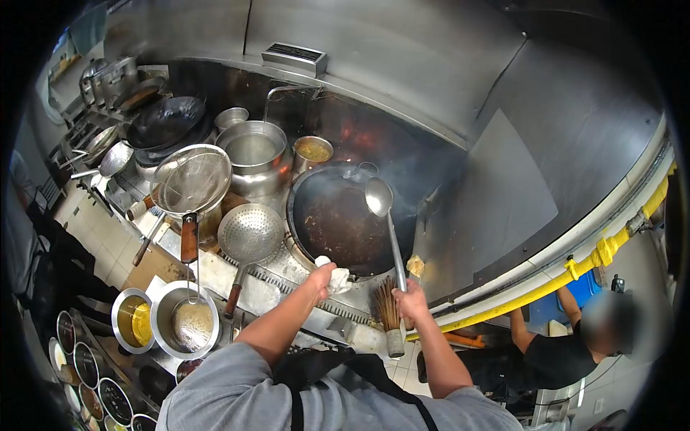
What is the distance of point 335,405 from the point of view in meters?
0.192

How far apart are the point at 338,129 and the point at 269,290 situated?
71.3 cm

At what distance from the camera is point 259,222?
0.777 metres

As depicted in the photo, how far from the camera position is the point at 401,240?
81.9 centimetres

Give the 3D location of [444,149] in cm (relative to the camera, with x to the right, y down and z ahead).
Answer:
(40.6, -30.6, 81.0)

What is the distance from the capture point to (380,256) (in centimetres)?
75.7

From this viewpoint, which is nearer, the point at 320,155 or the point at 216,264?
the point at 216,264

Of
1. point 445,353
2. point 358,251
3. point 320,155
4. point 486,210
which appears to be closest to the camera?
point 445,353

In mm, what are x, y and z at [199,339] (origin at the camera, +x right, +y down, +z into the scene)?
(-789, 624, 882)

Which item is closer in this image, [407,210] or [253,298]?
[253,298]

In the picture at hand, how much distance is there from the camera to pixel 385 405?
0.219m

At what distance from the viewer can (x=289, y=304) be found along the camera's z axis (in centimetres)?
43.2

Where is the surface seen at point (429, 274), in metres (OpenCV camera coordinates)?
(0.315, 0.186, 0.768)

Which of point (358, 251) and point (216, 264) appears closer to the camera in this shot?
point (216, 264)

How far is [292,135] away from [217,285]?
2.487 feet

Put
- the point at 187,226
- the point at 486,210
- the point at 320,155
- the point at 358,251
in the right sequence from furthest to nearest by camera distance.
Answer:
1. the point at 320,155
2. the point at 358,251
3. the point at 486,210
4. the point at 187,226

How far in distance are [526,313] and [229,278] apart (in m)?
1.425

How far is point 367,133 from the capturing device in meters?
0.883

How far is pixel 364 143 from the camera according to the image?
0.914m

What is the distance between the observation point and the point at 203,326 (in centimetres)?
67.3

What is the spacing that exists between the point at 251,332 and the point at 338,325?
1.094 feet

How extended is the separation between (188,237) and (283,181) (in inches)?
21.71

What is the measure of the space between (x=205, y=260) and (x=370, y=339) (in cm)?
58.0
